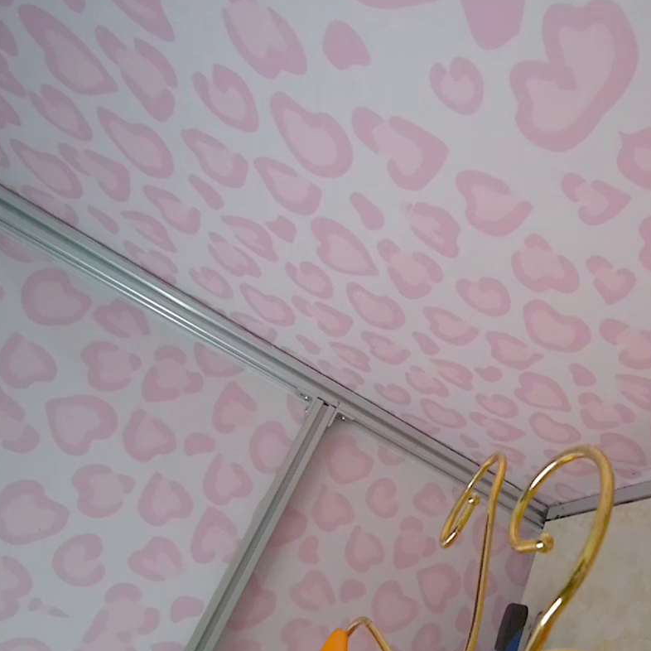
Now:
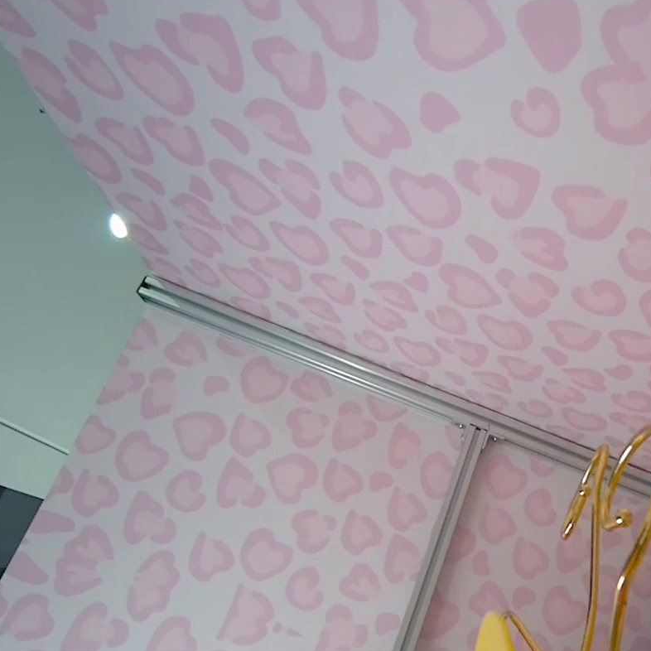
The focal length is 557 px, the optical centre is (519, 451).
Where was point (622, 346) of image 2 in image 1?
[497, 348]
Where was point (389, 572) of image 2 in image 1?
[197, 550]
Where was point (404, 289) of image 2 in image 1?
[265, 233]
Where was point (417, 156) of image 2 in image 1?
[310, 88]
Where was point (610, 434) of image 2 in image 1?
[467, 433]
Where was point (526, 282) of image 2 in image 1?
[410, 260]
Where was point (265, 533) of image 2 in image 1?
[32, 487]
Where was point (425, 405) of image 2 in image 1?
[267, 367]
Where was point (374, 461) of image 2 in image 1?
[195, 421]
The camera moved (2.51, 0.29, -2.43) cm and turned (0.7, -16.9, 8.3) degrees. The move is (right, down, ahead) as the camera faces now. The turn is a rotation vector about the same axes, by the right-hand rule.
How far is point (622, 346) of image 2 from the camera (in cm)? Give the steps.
Same point in image 1: (497, 348)
Lens distortion: small, but non-square pixels can throw off triangulation
Depth by eye ≈ 63.5 cm
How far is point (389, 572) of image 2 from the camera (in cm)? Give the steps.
Same point in image 1: (197, 550)
Lens distortion: small, but non-square pixels can throw off triangulation
Depth by eye ≈ 85.3 cm
